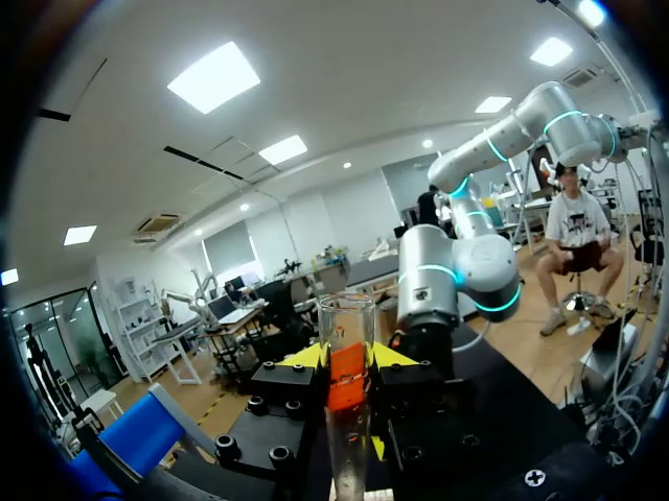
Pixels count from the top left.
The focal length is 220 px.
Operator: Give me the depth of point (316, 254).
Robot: 16.9 ft
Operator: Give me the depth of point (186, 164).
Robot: 6.4 ft
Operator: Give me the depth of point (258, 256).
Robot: 16.9 ft
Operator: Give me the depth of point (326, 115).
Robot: 7.4 ft
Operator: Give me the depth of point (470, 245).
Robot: 1.1 ft
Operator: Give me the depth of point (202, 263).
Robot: 17.3 ft
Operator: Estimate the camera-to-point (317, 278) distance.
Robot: 13.9 ft
